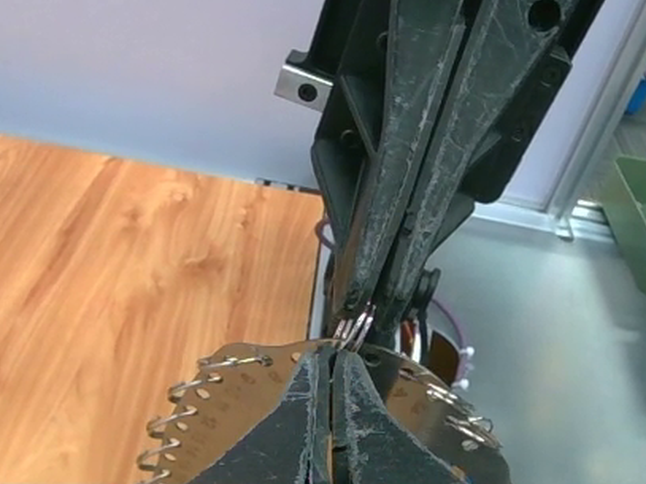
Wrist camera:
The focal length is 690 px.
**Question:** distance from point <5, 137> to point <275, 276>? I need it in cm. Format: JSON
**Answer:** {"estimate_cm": 37.3}

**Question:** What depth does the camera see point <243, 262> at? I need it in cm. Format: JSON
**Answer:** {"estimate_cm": 72.0}

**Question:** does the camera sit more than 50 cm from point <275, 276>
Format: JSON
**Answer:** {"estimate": true}

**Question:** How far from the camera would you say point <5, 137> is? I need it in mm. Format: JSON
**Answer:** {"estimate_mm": 815}

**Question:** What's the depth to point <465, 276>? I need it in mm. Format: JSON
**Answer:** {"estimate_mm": 763}

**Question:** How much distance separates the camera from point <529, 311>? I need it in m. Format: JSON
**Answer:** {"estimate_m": 0.736}

